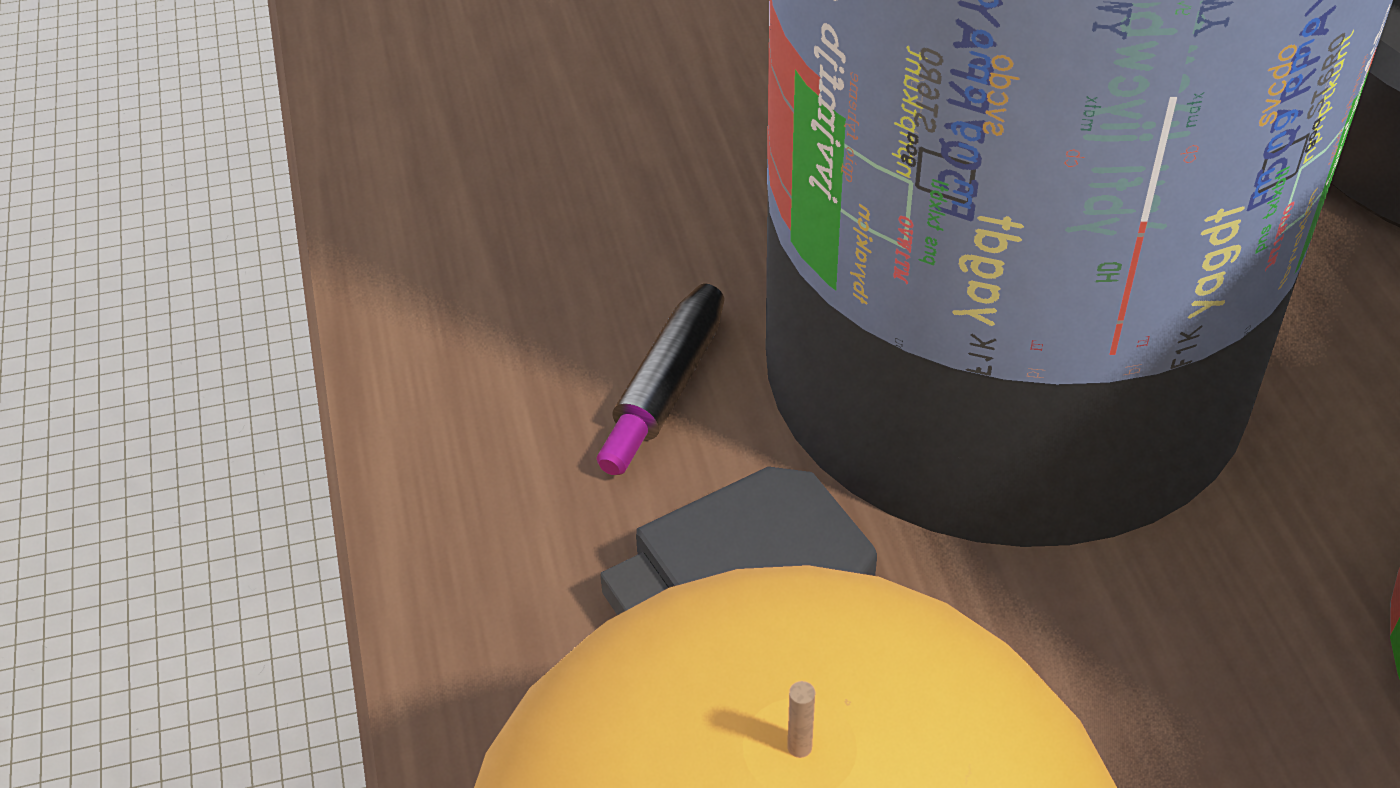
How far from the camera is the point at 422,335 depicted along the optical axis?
31.0cm

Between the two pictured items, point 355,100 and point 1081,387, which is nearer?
point 1081,387

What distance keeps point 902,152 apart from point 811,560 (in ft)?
0.227

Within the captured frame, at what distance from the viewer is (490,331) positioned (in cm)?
31.0

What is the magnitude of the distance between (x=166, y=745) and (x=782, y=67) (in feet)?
3.732

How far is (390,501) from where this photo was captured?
283 mm

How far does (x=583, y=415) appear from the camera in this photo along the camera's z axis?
29.5 centimetres

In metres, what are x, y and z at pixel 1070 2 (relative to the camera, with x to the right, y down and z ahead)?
(0.044, -0.046, 0.196)

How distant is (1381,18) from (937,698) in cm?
11.5

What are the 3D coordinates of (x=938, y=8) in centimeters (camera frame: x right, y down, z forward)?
(2.9, -4.8, 20.4)

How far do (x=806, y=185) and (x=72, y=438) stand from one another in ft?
4.413

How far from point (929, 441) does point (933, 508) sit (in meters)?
0.016

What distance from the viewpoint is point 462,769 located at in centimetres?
24.8

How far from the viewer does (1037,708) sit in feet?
0.590

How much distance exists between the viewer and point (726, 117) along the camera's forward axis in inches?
13.84

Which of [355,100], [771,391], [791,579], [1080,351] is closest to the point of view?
[791,579]

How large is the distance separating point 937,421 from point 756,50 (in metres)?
0.139

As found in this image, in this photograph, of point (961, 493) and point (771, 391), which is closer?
point (961, 493)

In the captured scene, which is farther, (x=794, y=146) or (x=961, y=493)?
(x=961, y=493)

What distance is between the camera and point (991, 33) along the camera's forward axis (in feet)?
0.665

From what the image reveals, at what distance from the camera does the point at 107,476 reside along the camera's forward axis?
143.2cm

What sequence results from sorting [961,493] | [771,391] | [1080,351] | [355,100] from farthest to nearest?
[355,100] > [771,391] > [961,493] > [1080,351]

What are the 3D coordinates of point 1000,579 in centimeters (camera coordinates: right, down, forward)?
(4.9, 3.0, 27.0)
